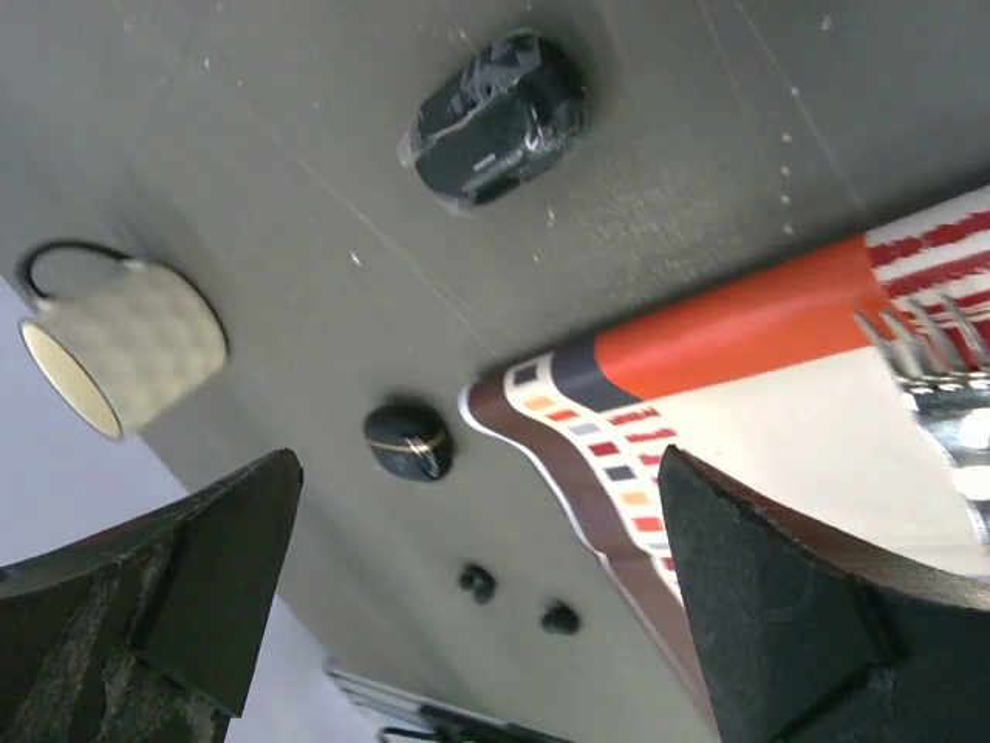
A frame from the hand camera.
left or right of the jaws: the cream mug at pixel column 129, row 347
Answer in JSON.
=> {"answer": "left"}
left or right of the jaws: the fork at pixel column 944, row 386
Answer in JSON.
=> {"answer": "right"}
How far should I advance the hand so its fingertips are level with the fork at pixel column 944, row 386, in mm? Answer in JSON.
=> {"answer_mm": 28}
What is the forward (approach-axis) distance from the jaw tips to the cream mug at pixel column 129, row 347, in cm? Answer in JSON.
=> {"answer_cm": 16.2}
